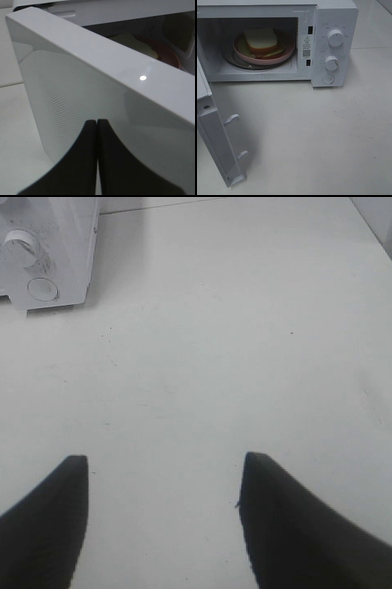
How much up-down offset separates the microwave at pixel x=59, y=238 from the TCP's approach line in the tool frame (centimetres)? Number only. Use signs: + is up.
Answer:
5.4
The microwave at pixel x=59, y=238 left of the gripper?
Answer:
Yes
How far forward must the end effector still travel before its fingertips draw level with the microwave at pixel x=59, y=238 (centimetres)? Number only.
Answer:
38.0
